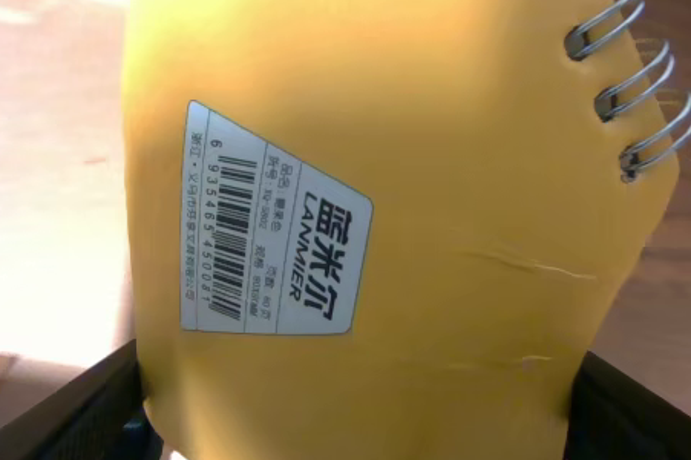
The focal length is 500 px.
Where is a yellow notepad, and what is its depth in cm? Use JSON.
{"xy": [392, 220], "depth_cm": 6.6}
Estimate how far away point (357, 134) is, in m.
0.064
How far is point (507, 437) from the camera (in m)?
0.078
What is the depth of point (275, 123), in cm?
6.5
